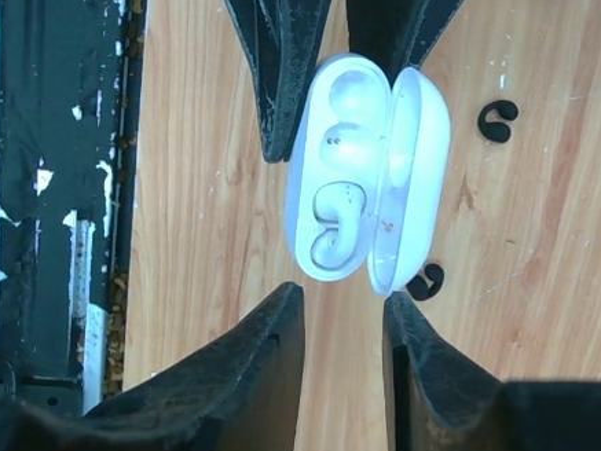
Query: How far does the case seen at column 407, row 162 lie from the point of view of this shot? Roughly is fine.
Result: 16 centimeters
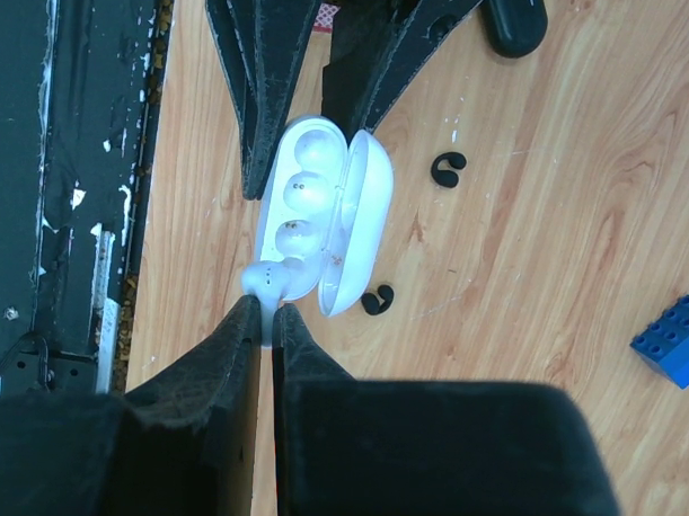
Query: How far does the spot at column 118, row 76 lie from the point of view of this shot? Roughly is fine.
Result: 31 centimeters
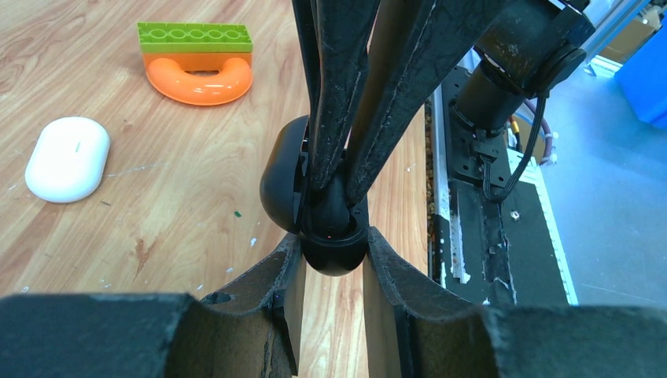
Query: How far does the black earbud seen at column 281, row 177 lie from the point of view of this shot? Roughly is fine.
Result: 11 centimeters
